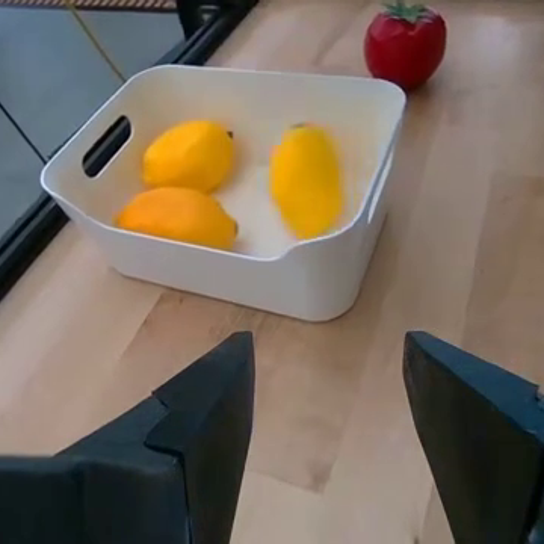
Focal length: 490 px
To reach the red tomato seen at x=407, y=29, the yellow fruit seen at x=179, y=213 would have to move horizontally in the image, toward the right.
In this photo, the way the red tomato seen at x=407, y=29 must go, left or right, to reach the white basket seen at x=286, y=277 is left.
Taking the yellow lemon seen at x=306, y=173 as reference, the red tomato seen at x=407, y=29 appears on the right side in the photo.
Considering only the image's vertical axis, the way the red tomato seen at x=407, y=29 lies from the white basket seen at x=286, y=277 is up.
Sliding the yellow lemon seen at x=306, y=173 over to the red tomato seen at x=407, y=29 would move it in the image in this vertical direction: up.
toward the white basket seen at x=286, y=277, the camera-relative depth direction for the red tomato seen at x=407, y=29: closer
